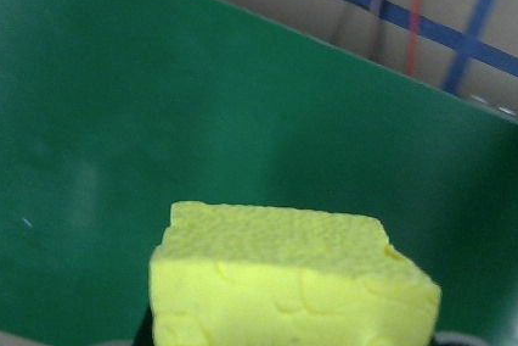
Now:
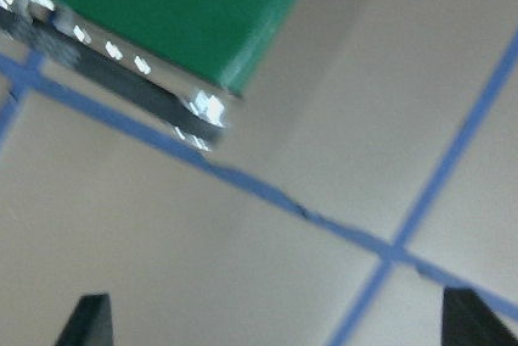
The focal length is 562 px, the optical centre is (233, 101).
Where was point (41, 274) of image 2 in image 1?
out of view
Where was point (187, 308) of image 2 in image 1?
out of view
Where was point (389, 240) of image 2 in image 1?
out of view
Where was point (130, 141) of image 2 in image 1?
out of view
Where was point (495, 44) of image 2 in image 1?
out of view
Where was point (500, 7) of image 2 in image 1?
out of view
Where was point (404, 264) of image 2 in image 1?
out of view
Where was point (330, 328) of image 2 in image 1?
out of view
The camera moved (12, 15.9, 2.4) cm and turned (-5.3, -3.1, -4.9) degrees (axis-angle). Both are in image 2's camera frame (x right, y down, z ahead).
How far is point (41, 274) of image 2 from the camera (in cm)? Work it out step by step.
In image 1: out of view, so can't triangulate
Estimated depth ≈ 32.6 cm
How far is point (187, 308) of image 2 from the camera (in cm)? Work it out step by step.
In image 1: out of view, so can't triangulate
Estimated depth ≈ 33.8 cm
